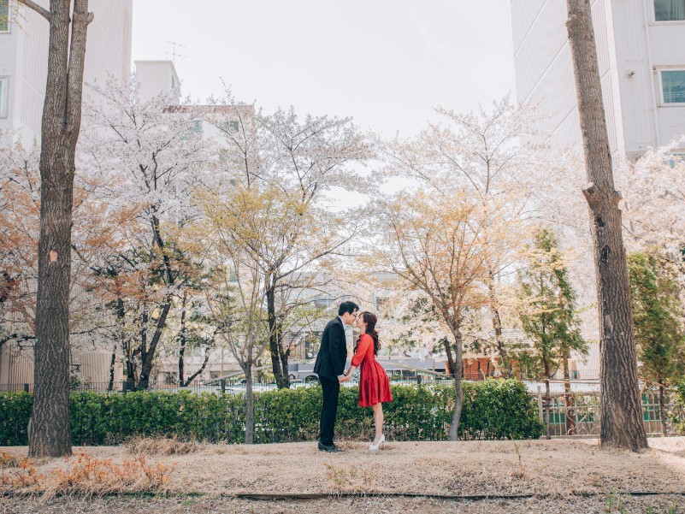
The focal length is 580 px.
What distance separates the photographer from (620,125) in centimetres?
2049

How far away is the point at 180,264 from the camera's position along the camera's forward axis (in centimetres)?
1373

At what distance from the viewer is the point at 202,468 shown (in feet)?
20.5

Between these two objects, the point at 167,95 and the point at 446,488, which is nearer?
the point at 446,488

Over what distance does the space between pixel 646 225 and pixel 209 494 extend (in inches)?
626

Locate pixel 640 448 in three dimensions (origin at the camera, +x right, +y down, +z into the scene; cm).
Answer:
(366, 235, 723)

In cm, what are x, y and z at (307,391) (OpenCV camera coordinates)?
(-61, 234, 1014)

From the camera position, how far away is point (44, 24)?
2008 centimetres

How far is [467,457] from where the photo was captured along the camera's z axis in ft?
21.0

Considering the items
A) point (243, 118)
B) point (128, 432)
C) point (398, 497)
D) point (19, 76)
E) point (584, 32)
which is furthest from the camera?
point (19, 76)

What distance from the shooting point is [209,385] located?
18.6m

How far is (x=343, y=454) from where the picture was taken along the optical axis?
6.94 metres

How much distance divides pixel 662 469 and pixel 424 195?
633 centimetres

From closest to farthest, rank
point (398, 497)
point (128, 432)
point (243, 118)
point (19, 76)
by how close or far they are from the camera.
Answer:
point (398, 497), point (128, 432), point (243, 118), point (19, 76)

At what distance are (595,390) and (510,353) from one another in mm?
1863

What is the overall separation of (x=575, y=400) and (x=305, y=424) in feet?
17.3

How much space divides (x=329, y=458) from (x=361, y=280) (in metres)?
7.56

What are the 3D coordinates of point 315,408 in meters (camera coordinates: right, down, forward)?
(-0.47, 2.60, 10.00)

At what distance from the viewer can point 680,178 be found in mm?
16851

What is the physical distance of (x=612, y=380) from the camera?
742 centimetres

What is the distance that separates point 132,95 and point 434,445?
12.6 meters

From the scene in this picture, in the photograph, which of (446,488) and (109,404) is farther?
(109,404)
